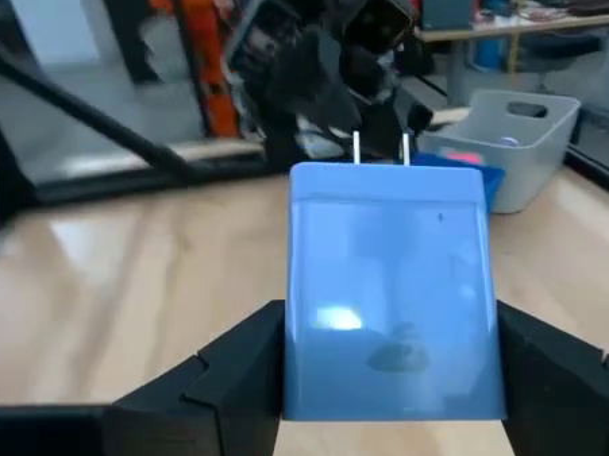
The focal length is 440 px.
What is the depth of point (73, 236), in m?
0.514
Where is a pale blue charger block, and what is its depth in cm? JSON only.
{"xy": [393, 286], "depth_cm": 8.9}
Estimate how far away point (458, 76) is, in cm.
252.1
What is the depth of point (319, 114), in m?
0.294
